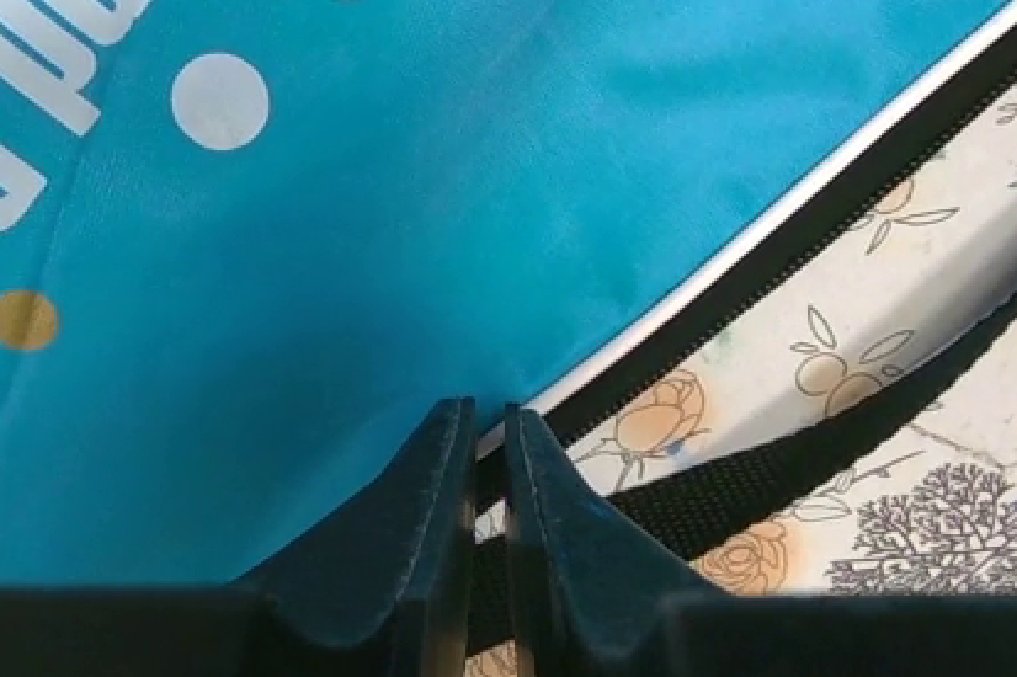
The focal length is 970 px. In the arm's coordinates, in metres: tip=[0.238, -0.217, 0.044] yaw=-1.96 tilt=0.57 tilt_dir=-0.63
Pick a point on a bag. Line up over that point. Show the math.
Bag: at (247, 84)
Going straight down, the gripper lands at: (477, 390)
Error right in the image ≈ -0.034 m
Error up in the image ≈ 0.050 m
Image right, in the arm's axes = (cos(yaw), sin(yaw)) = (cos(-1.96), sin(-1.96)) = (-0.379, -0.925)
Image up, in the arm's axes = (-sin(yaw), cos(yaw)) = (0.925, -0.379)
Move = error right · image right + error up · image up = -0.034 · (-0.379, -0.925) + 0.050 · (0.925, -0.379) = (0.059, 0.013) m
Target = tip + move = (0.238, -0.217) + (0.059, 0.013) = (0.297, -0.204) m
Length of the move = √(0.059² + 0.013²) = 0.060 m
Lined up to begin with (within 0.02 m)? 0.060 ≥ 0.02, so no
